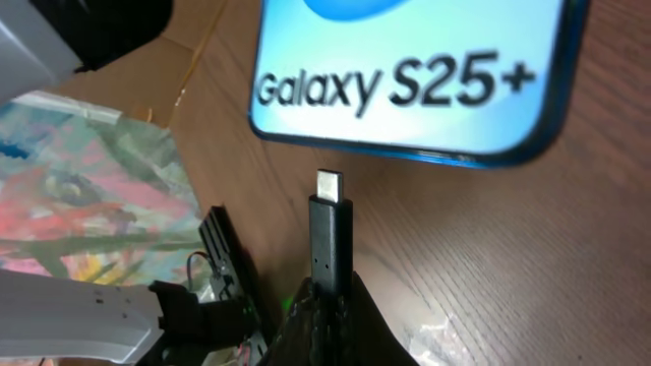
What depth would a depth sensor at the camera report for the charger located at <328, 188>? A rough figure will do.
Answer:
9 centimetres.
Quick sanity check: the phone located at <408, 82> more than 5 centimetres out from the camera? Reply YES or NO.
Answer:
YES.
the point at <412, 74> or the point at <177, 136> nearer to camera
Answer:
The point at <412, 74>.
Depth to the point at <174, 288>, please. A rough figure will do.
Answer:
39 centimetres.
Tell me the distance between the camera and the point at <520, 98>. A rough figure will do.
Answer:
5 centimetres.
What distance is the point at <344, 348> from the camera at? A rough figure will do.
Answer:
6 centimetres.
